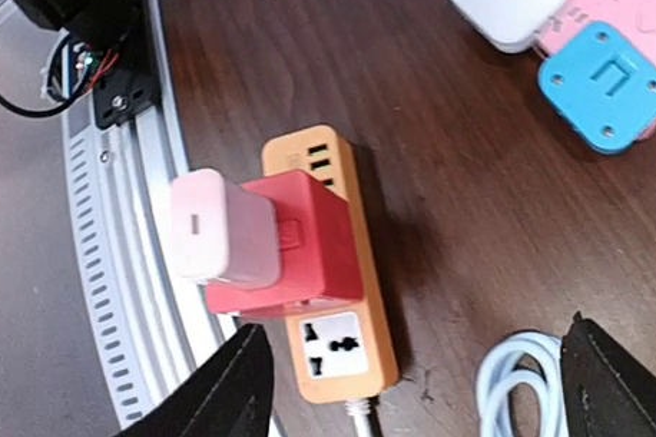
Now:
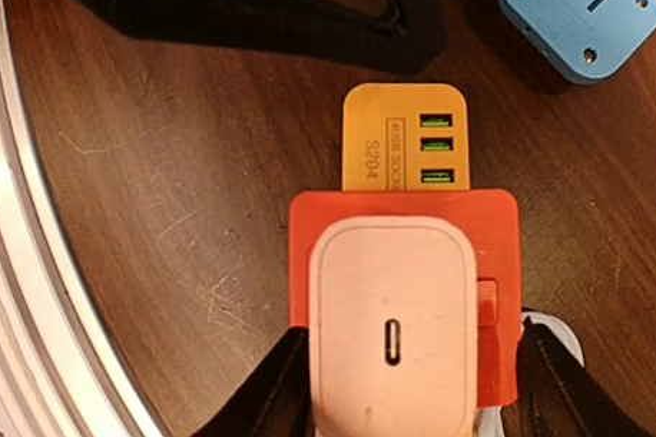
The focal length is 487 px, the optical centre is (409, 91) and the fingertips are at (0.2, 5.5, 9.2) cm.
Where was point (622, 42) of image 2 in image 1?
[635, 119]
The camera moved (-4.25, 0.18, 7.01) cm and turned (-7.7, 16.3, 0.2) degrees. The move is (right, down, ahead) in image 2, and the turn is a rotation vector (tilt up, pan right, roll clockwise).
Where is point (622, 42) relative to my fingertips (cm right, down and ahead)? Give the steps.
Same point in image 1: (635, 119)
Lens distortion: significant, but it mostly cancels in the depth
With the camera's turn undone = (635, 119) rotated by (7.7, -16.3, -0.2) degrees = (483, 53)
Disparity in x = 483 − 622 = -139 px
Pixels from centre = 483 − 409 = 74 px
Depth = (focal length × move right − pixels from centre × move ahead) ÷ disparity = (487 × (-4.25) − 74 × 7.01) ÷ (-139) = (-2069.75 − 518.74) ÷ (-139) = -2588.49 ÷ (-139) = 18.6 cm
Right of the camera ≈ 8.7 cm
Down from the camera ≈ -2.0 cm
Offset = (right, down, depth) − fingertips = (8.7, -2.0, 18.6) − (0.2, 5.5, 9.2) = (8.5, -7.5, 9.4) cm
Would closing now pinch that exact spot? no
